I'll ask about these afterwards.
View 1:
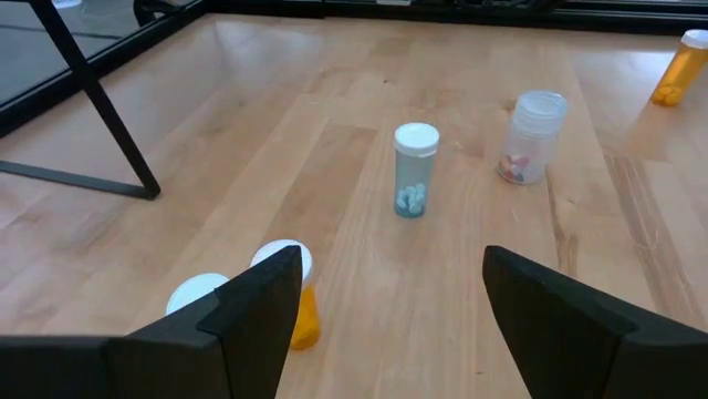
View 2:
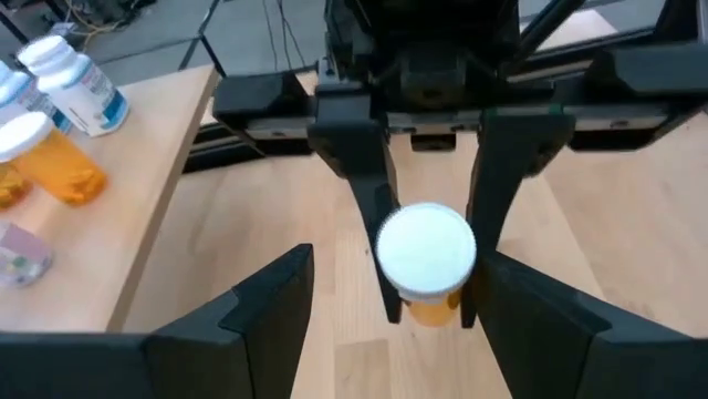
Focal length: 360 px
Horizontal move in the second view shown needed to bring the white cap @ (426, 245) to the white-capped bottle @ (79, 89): left.
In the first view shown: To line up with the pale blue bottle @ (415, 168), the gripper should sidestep right.
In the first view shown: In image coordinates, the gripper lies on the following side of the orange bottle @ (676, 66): left.
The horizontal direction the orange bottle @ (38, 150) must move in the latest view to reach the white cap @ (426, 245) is right.
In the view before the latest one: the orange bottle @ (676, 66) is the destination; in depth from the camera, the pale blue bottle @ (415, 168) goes farther
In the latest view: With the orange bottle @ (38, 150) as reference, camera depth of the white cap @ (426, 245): closer.
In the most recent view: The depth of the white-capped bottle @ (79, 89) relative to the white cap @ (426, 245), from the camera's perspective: farther.
